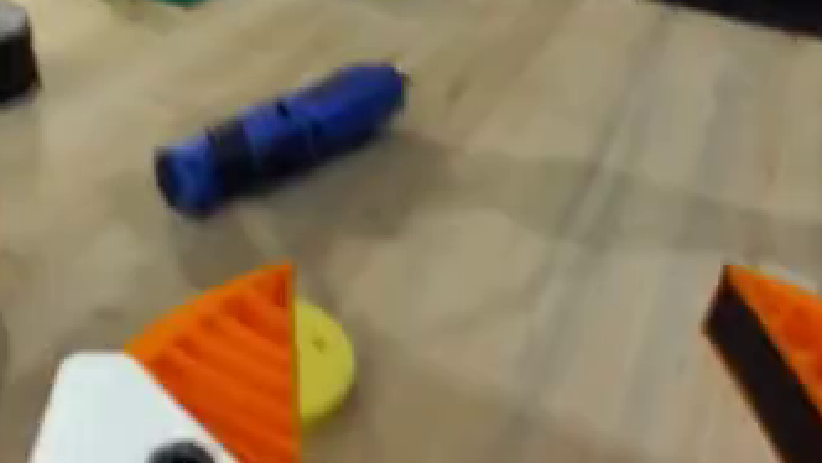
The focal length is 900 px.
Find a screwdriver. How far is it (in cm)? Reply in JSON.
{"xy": [283, 134], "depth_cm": 54.3}
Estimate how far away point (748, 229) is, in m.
0.56
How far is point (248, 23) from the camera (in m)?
0.78
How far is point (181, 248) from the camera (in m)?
0.50
